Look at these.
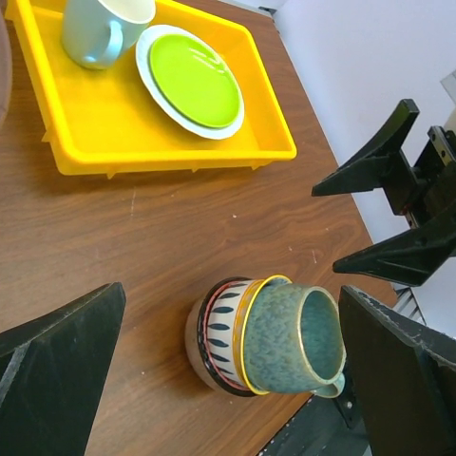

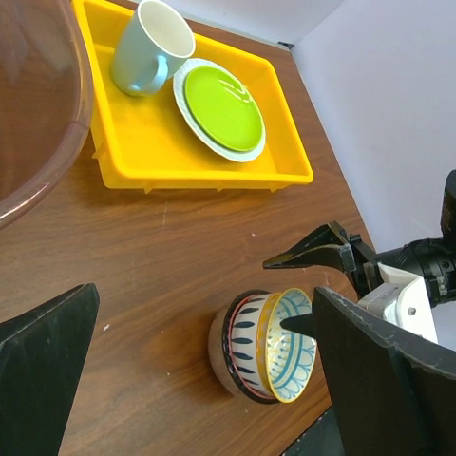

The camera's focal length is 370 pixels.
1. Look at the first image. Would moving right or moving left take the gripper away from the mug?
right
